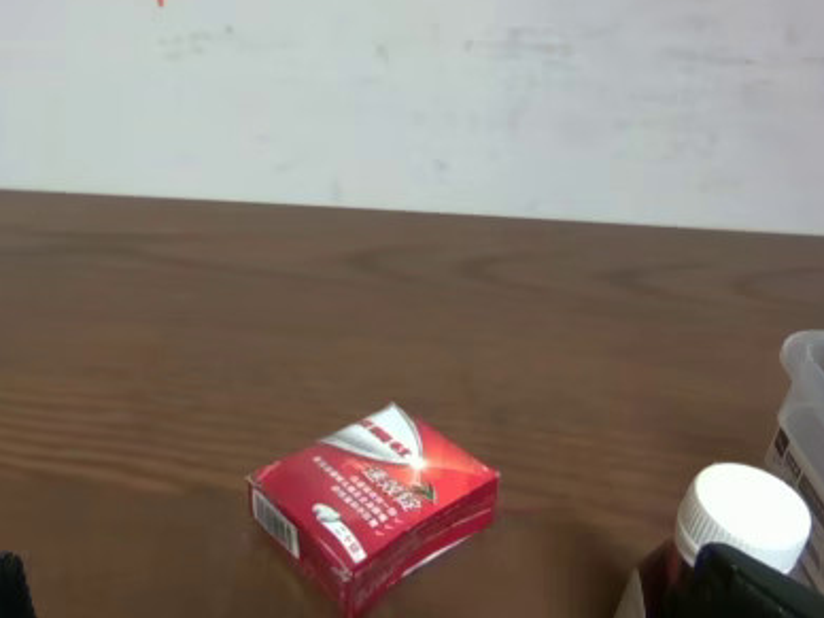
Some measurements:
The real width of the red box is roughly 9cm.
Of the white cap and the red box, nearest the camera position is the white cap.
